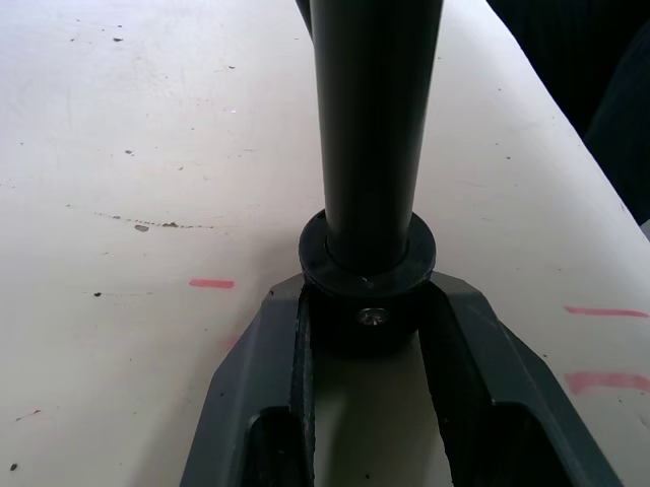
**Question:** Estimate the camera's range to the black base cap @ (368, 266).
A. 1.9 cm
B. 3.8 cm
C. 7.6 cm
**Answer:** C.

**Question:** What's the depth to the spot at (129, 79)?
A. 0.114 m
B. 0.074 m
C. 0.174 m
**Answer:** C.

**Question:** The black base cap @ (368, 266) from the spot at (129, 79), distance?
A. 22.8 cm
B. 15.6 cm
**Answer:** B.

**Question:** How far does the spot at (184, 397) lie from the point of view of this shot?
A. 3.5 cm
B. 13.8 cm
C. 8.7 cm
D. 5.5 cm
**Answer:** C.

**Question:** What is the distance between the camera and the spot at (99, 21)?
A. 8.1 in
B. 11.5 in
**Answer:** A.

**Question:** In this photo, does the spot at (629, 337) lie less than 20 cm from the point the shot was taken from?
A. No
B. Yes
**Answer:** B.

